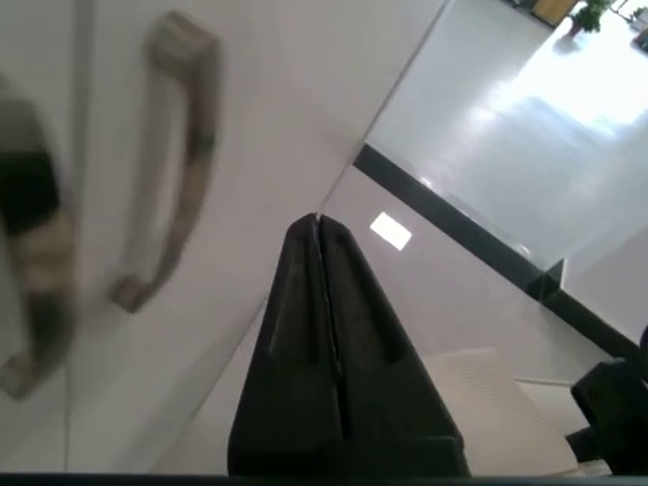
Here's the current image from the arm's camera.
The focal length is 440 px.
How far does the surface at 525,450 sit from the surface at 623,440? Roughly is fine. -> About 65 mm
Taking the surface at 623,440 as the closer one, how much farther is the surface at 639,304? Roughly is fine. -> About 1028 mm
How far back is the surface at 616,281 relative to the surface at 525,450, as seen by the camera? Roughly is fine. -> About 1070 mm
What is the depth value of the surface at 621,297? Roughly is fine. -> About 1315 mm
Camera-to-surface at 504,440 range? Roughly is fine. -> About 252 mm
What is the depth value of the surface at 600,424? Roughly is fine. -> About 282 mm
